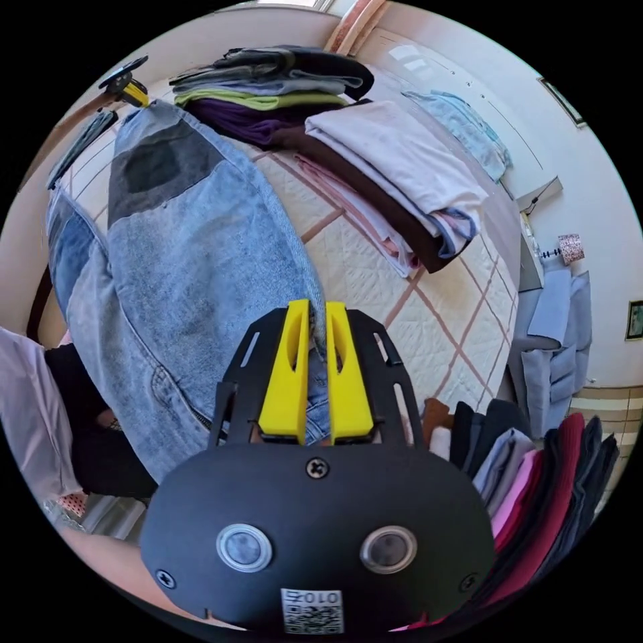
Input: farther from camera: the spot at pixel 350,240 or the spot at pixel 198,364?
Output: the spot at pixel 350,240
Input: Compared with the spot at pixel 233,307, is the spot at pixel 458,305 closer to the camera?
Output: no
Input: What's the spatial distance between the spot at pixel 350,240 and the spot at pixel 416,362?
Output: roughly 274 millimetres
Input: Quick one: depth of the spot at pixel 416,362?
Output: roughly 353 millimetres
